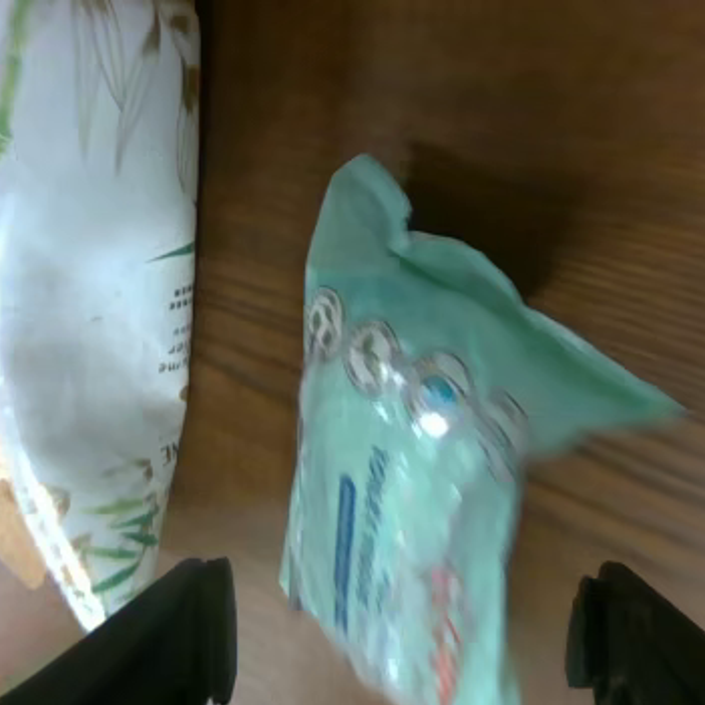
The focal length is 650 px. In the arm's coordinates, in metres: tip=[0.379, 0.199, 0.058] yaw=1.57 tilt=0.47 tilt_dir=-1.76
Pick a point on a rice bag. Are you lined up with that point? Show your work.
Rice bag: at (454, 388)
Going straight down, the gripper lands at: (522, 427)
Gap right in the picture ≈ 0.000 m
Gap up in the picture ≈ 0.025 m
Picture right, in the arm's axes = (cos(yaw), sin(yaw)) = (cos(1.57), sin(1.57)) = (0.001, 1.000)
Picture up, in the arm's axes = (-sin(yaw), cos(yaw)) = (-1.000, 0.001)
Move = gap right · picture right + gap up · picture up = 0.000 · (0.001, 1.000) + 0.025 · (-1.000, 0.001) = (-0.025, 0.000) m
Target = tip + move = (0.379, 0.199) + (-0.025, 0.000) = (0.354, 0.199) m
Length of the move = √((-0.025)² + 0.000²) = 0.025 m
Lined up (within 0.02 m)? 0.025 ≥ 0.02, so no
